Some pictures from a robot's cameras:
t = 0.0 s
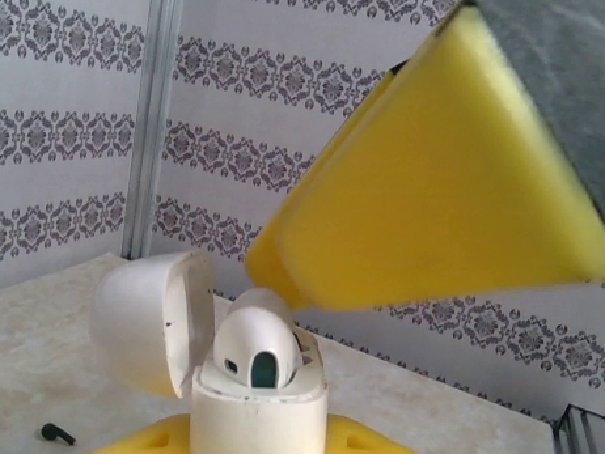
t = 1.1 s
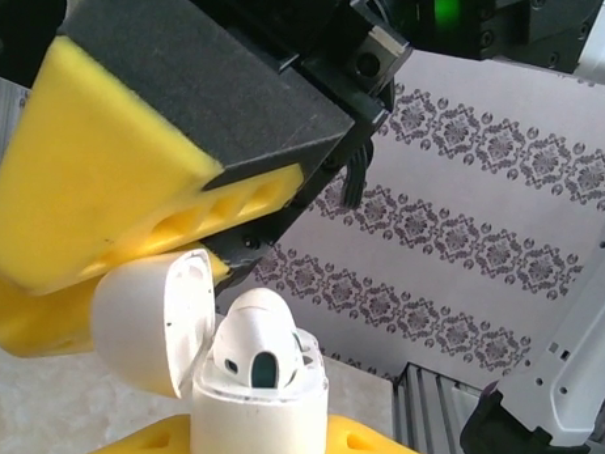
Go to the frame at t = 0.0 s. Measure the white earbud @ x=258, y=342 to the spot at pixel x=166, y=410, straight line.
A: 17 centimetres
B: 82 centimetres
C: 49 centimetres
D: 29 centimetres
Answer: C
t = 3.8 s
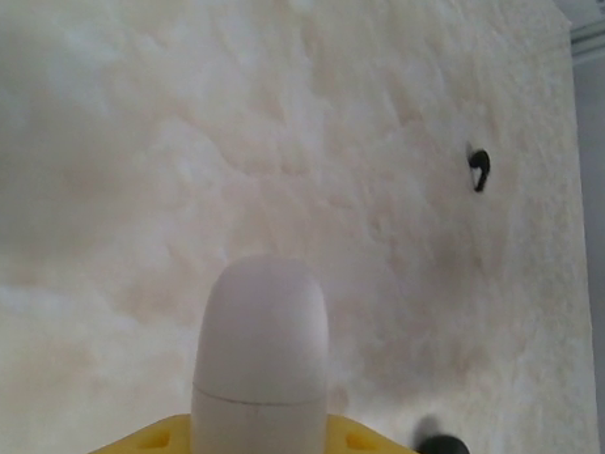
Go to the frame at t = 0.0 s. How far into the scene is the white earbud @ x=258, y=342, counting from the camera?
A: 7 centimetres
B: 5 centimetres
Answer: A
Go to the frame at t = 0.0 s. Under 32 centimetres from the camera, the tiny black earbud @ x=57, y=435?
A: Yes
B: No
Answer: B
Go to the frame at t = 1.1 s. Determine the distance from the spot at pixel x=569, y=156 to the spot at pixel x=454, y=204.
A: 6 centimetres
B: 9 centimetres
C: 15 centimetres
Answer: C
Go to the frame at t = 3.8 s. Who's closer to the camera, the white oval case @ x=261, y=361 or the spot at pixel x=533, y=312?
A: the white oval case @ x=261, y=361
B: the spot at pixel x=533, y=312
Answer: A
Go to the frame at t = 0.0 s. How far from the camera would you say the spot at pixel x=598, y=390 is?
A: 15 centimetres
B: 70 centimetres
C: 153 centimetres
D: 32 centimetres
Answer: B
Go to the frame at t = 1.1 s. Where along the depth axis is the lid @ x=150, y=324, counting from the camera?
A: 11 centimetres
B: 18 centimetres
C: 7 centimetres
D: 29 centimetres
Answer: C
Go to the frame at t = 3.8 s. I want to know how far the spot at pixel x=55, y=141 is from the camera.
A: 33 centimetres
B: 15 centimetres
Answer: B
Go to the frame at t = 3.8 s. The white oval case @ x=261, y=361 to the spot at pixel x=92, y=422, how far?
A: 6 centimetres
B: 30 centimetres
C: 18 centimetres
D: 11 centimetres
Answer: D
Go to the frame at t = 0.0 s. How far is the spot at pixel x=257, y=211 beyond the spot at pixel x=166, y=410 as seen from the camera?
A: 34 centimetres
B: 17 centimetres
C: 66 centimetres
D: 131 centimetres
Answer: A
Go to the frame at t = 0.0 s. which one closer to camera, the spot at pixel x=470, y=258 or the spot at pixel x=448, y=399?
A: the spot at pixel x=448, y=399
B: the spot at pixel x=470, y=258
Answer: B
